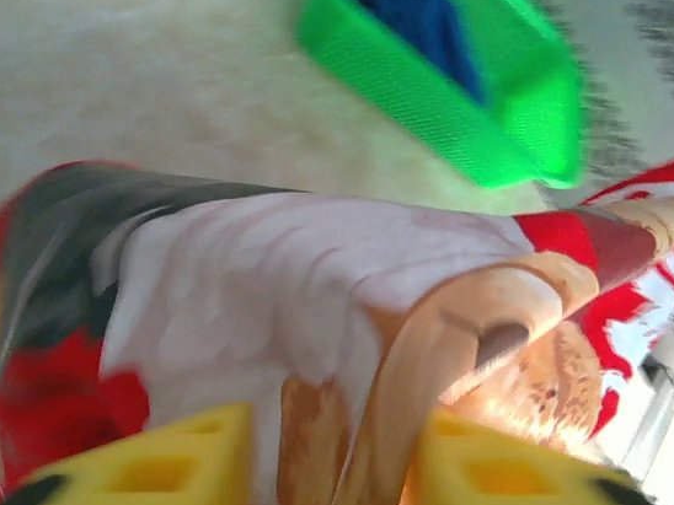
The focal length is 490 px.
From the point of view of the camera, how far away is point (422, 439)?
0.080 meters

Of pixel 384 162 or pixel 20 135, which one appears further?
pixel 384 162

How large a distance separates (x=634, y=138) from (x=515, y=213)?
190 mm

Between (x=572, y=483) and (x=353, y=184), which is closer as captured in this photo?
(x=572, y=483)

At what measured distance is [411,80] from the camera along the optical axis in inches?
18.03

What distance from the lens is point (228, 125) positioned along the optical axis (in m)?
0.418

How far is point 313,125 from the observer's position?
1.556ft

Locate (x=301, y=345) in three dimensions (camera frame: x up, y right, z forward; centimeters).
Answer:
(-1.9, -0.7, 9.8)

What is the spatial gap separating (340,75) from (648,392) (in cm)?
59.0

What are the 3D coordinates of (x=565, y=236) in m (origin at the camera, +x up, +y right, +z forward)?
(0.004, 0.052, 0.112)

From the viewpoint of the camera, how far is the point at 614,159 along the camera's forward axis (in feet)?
2.182

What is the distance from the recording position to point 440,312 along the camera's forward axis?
0.283 ft

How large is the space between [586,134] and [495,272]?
2.248 feet

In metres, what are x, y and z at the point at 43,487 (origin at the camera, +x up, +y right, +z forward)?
(-0.030, -0.038, 0.061)

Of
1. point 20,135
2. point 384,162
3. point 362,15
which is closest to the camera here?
point 20,135

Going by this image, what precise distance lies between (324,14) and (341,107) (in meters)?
0.097

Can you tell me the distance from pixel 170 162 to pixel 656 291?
0.329m

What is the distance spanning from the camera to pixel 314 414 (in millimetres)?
91

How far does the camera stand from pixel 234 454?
7.7 cm

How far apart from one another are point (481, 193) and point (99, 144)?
43.0cm

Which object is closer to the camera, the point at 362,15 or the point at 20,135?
the point at 20,135

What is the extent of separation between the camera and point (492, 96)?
0.682 metres

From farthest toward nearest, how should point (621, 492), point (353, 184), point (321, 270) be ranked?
1. point (353, 184)
2. point (321, 270)
3. point (621, 492)
